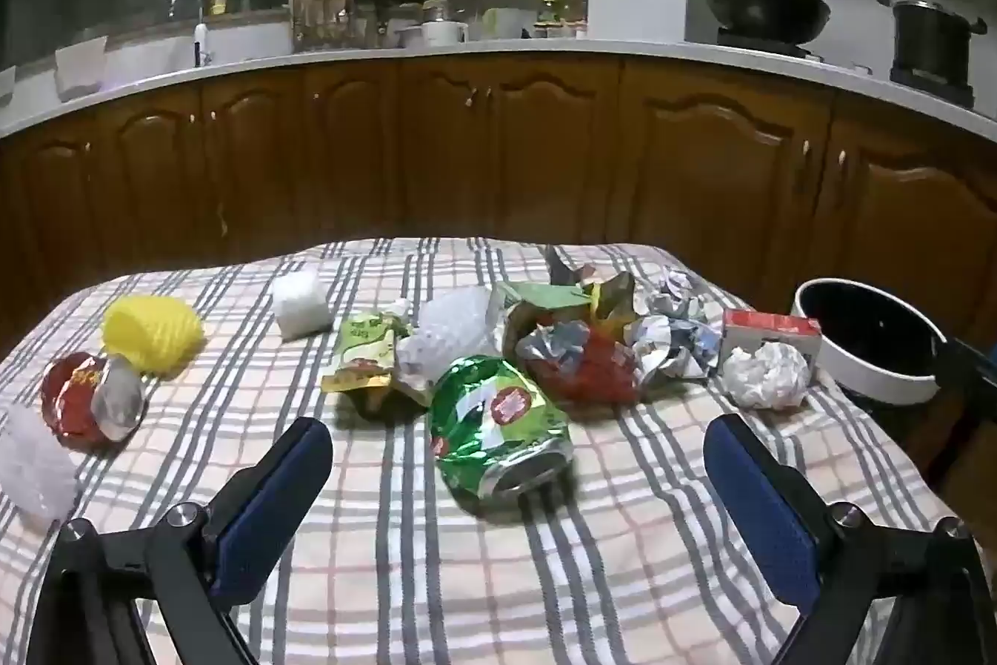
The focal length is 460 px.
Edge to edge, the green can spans 0.080 meters.
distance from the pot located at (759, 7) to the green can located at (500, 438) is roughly 1.027 meters
